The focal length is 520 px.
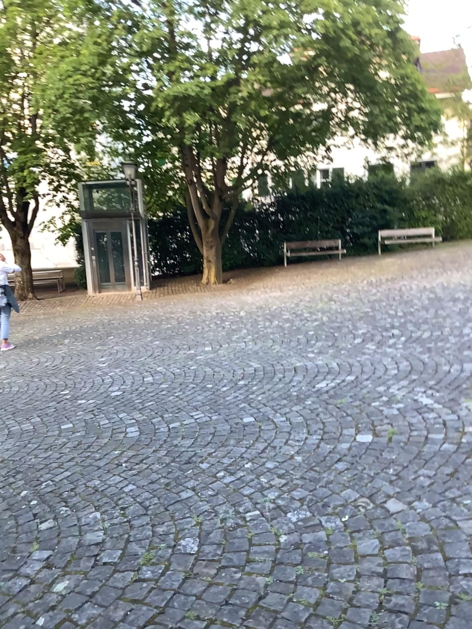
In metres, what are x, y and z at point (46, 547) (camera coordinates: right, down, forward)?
(-0.87, 1.11, 2.42)

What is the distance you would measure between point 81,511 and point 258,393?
1835mm

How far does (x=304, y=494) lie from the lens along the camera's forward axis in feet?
8.54

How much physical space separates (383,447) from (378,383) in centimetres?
115

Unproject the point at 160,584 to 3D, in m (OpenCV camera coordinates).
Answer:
(-0.30, 1.09, 2.06)

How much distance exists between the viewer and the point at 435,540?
2129mm

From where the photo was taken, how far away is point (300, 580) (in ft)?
6.55

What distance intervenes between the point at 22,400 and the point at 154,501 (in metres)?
2.54

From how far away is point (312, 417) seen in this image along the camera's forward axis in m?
3.57

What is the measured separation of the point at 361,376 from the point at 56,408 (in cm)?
258

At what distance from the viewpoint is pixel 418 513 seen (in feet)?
7.59

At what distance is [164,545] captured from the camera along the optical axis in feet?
7.60

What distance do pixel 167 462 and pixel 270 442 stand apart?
0.65 m

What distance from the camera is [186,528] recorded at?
7.97 feet

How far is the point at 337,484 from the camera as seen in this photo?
2.65 meters

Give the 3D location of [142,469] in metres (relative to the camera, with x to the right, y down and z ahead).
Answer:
(-0.55, 0.96, 3.09)

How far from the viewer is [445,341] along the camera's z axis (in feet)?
16.2
